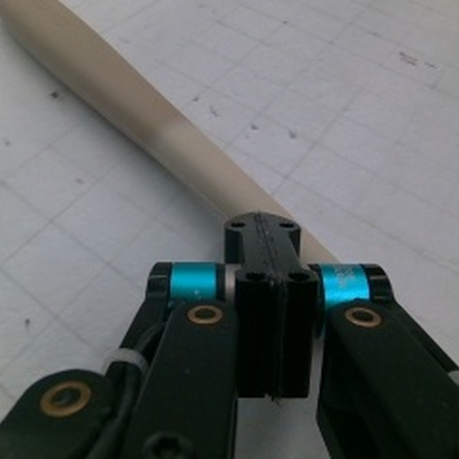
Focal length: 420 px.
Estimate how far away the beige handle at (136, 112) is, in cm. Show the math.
True span ≈ 1.7 cm
Edge pixels: (121, 130), (156, 92)
Apparent span = √((156 - 121)² + (130 - 92)²) = 52 px
Depth = focal length × true span / apparent span = 420 × 1.7 / 52 = 13.7 cm
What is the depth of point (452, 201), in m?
0.134
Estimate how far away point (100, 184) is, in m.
0.129
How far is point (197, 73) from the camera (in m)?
0.164
